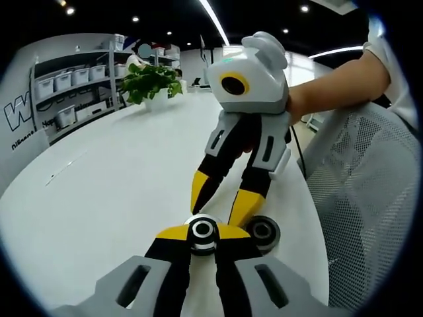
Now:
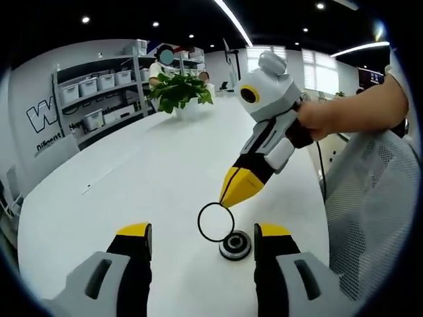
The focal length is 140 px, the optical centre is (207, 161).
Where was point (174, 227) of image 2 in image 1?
[131, 215]
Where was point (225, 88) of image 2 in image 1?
[198, 84]
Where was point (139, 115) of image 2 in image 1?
[110, 111]
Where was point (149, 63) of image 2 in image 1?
[124, 58]
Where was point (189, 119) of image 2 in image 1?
[158, 110]
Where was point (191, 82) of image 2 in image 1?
[162, 73]
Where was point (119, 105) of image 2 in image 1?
[92, 101]
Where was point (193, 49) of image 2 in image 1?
[170, 46]
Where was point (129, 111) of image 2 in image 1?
[100, 108]
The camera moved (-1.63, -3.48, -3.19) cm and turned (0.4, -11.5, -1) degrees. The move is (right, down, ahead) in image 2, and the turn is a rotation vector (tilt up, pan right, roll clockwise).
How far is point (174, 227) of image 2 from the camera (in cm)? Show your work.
In image 1: (131, 215)
Lens distortion: too large to triangulate
Depth by eye ≈ 20.4 cm
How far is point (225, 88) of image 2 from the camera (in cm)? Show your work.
In image 1: (198, 84)
Lens distortion: too large to triangulate
Depth by eye ≈ 192.9 cm
